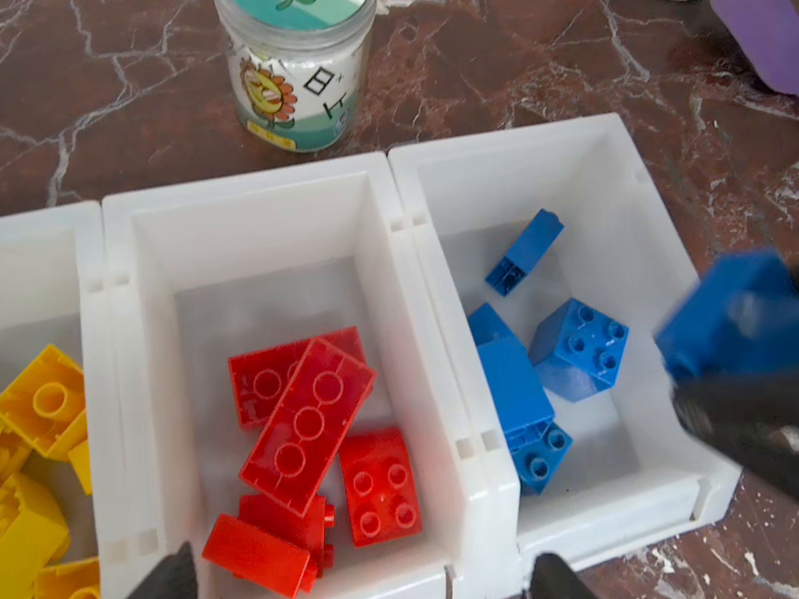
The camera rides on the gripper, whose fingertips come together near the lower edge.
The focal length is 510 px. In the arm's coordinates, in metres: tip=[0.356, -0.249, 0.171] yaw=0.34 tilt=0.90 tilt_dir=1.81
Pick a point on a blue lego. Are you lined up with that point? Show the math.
Blue lego: pixel (523, 255)
Where the gripper would land if it went straight down: (323, 558)
Gap right in the picture ≈ 0.102 m
Gap up in the picture ≈ 0.135 m
Picture right, in the arm's axes = (cos(yaw), sin(yaw)) = (cos(0.34), sin(0.34)) = (0.943, 0.333)
Picture up, in the arm's axes = (-sin(yaw), cos(yaw)) = (-0.333, 0.943)
Move = gap right * picture right + gap up * picture up = 0.102 * (0.943, 0.333) + 0.135 * (-0.333, 0.943) = (0.051, 0.161) m
Goal = tip + move = (0.356, -0.249) + (0.051, 0.161) = (0.407, -0.088) m
Distance to move = sqrt(0.051^2 + 0.161^2) = 0.169 m
Lined up (within 0.02 m)? 0.169 >= 0.02, so no
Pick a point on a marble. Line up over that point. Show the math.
Marble: pixel (39, 88)
Where the gripper would land if it went straight down: (323, 558)
Gap right in the picture ≈ -0.180 m
Gap up in the picture ≈ 0.245 m
Picture right, in the arm's axes = (cos(yaw), sin(yaw)) = (cos(0.34), sin(0.34)) = (0.943, 0.333)
Picture up, in the arm's axes = (-sin(yaw), cos(yaw)) = (-0.333, 0.943)
Move = gap right * picture right + gap up * picture up = -0.180 * (0.943, 0.333) + 0.245 * (-0.333, 0.943) = (-0.251, 0.171) m
Goal = tip + move = (0.356, -0.249) + (-0.251, 0.171) = (0.105, -0.078) m
Distance to move = sqrt((-0.251)^2 + 0.171^2) = 0.304 m
Lined up before the move (within 0.02 m)? 0.304 >= 0.02, so no
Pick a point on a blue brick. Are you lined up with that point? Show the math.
Blue brick: pixel (579, 343)
Where the gripper would land if it went straight down: (323, 558)
Gap right in the picture ≈ 0.120 m
Gap up in the picture ≈ 0.086 m
Picture right, in the arm's axes = (cos(yaw), sin(yaw)) = (cos(0.34), sin(0.34)) = (0.943, 0.333)
Picture up, in the arm's axes = (-sin(yaw), cos(yaw)) = (-0.333, 0.943)
Move = gap right * picture right + gap up * picture up = 0.120 * (0.943, 0.333) + 0.086 * (-0.333, 0.943) = (0.085, 0.121) m
Goal = tip + move = (0.356, -0.249) + (0.085, 0.121) = (0.441, -0.128) m
Distance to move = sqrt(0.085^2 + 0.121^2) = 0.148 m
Lined up (within 0.02 m)? 0.148 >= 0.02, so no
